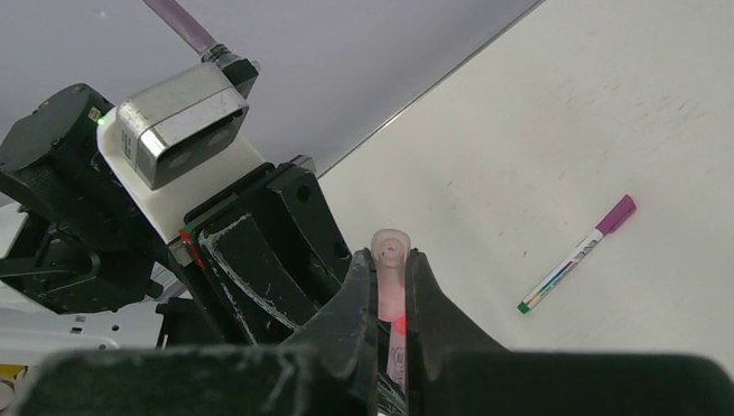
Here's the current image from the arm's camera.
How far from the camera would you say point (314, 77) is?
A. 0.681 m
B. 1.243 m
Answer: A
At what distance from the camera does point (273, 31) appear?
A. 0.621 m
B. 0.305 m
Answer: A
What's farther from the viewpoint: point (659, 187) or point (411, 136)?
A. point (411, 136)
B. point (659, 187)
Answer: A
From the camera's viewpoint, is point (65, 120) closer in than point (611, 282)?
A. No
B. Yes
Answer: B
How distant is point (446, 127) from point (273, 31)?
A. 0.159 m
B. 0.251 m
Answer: B
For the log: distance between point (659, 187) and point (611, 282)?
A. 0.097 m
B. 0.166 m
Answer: A
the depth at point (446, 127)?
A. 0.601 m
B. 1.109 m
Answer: A
